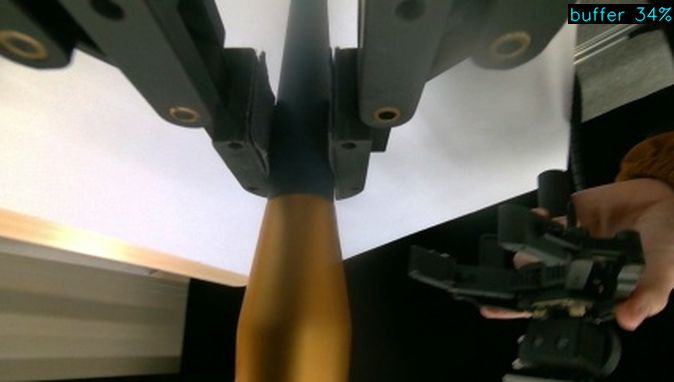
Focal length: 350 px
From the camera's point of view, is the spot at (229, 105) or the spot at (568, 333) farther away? For the spot at (568, 333) versus the spot at (229, 105), the deeper object is the spot at (568, 333).
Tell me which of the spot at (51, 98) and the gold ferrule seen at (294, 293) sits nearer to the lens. The nearer to the camera, of the spot at (51, 98) and the gold ferrule seen at (294, 293), is the gold ferrule seen at (294, 293).
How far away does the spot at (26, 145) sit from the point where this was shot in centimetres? The z-distance from the camera to the spot at (26, 145) is 26.3 centimeters.
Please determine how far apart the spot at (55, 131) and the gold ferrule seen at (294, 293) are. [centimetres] The spot at (55, 131) and the gold ferrule seen at (294, 293) sit about 28.8 centimeters from each other.
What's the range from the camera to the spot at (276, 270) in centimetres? The spot at (276, 270) has a depth from the camera of 6.5 centimeters.
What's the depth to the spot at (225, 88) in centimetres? The range from the camera to the spot at (225, 88) is 7.3 centimeters.
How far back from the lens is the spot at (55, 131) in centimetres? Relative to the camera, the spot at (55, 131) sits at a depth of 25.6 centimeters.
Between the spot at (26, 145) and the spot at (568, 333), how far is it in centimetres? The actual distance between the spot at (568, 333) and the spot at (26, 145) is close to 41.1 centimeters.
